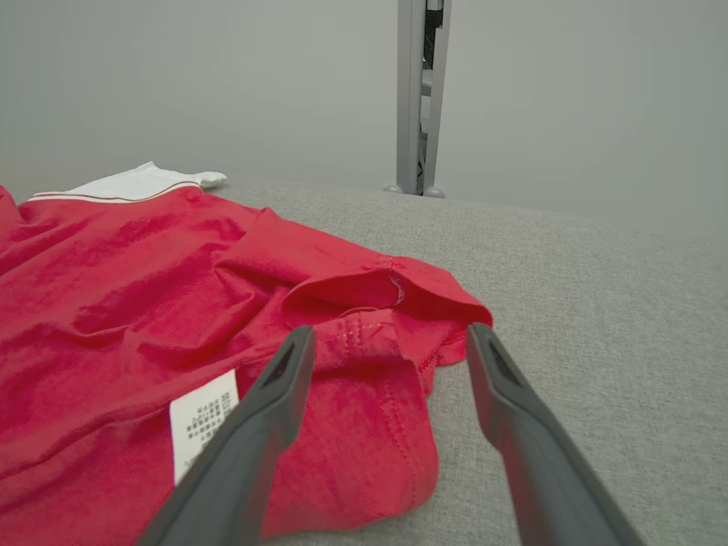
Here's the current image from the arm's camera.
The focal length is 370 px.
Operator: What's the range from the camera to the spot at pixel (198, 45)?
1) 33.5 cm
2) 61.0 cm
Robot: 2) 61.0 cm
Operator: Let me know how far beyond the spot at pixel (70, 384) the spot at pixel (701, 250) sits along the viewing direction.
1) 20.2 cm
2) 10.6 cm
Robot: 2) 10.6 cm
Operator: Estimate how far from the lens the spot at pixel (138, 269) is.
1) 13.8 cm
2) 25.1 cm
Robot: 2) 25.1 cm
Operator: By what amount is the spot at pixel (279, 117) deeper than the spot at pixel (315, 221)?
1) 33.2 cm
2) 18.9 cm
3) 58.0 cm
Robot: 1) 33.2 cm
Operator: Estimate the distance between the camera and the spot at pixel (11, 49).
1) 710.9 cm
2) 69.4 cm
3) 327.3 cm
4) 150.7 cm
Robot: 2) 69.4 cm
